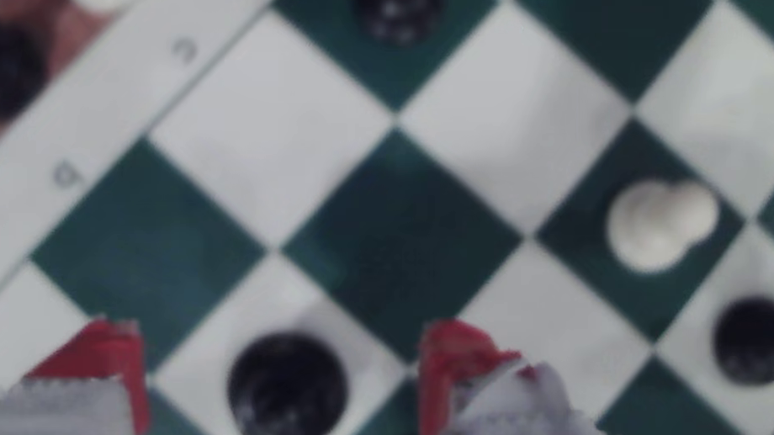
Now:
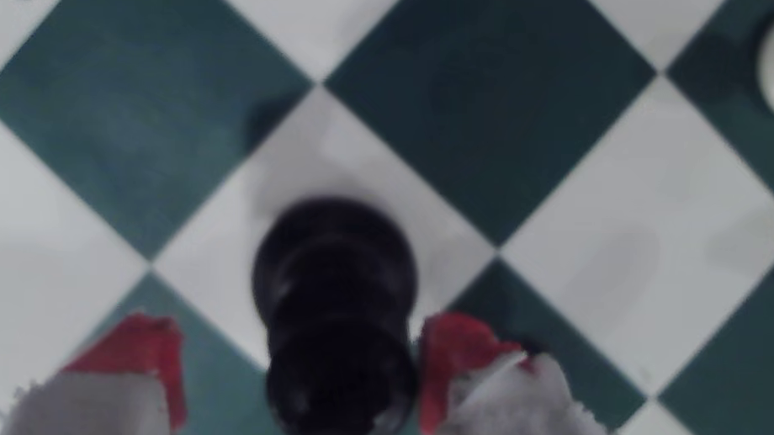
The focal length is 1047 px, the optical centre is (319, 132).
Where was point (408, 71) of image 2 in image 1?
[338, 242]
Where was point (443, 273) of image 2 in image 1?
[368, 387]
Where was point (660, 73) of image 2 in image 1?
[529, 237]
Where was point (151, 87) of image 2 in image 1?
[153, 253]
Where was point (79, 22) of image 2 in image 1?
[103, 206]
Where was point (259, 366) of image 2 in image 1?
out of view
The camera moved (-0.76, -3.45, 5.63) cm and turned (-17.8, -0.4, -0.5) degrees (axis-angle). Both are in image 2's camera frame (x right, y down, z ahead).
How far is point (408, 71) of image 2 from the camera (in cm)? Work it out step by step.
Match in image 1: (338, 242)
Lens distortion: small
Corrected for the turn = (338, 242) rotated by (17.8, 0.4, 0.5) degrees = (346, -87)
Disparity in y = -87 − 71 = -158 px
Pixels from centre = -87 − 132 = -219 px
Depth = (focal length × move down − pixels from centre × move ahead) ÷ disparity = (1047 × (-3.45) − (-219) × 5.63) ÷ (-158) = (-3612.15 − (-1232.97)) ÷ (-158) = -2379.18 ÷ (-158) = 15.1 cm
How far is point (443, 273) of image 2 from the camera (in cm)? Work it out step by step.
Match in image 1: (368, 387)
Lens distortion: too large to triangulate
Depth by eye ≈ 15.5 cm
